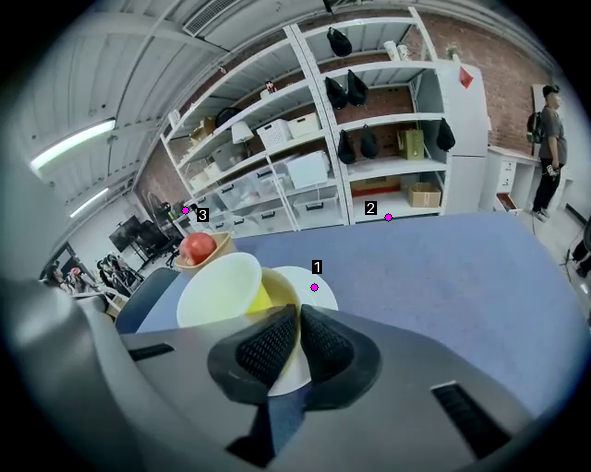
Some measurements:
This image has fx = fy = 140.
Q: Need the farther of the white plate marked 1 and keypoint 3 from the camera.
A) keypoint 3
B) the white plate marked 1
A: A) keypoint 3
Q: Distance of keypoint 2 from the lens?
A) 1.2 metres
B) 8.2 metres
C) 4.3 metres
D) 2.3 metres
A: A) 1.2 metres
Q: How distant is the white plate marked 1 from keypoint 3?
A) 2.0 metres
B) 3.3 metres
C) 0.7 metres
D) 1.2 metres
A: B) 3.3 metres
